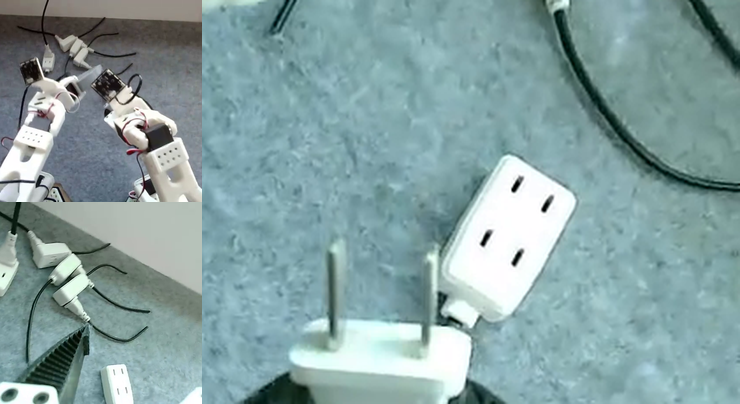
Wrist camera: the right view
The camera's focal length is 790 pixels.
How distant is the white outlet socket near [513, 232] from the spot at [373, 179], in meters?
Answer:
0.051 meters
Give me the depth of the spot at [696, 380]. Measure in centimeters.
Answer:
28.4 centimeters
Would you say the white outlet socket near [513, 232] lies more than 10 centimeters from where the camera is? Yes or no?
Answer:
Yes
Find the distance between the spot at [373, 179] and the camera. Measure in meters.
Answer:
0.267 meters
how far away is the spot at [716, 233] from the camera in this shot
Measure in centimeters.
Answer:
30.4 centimeters
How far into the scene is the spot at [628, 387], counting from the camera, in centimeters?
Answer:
27.5 centimeters
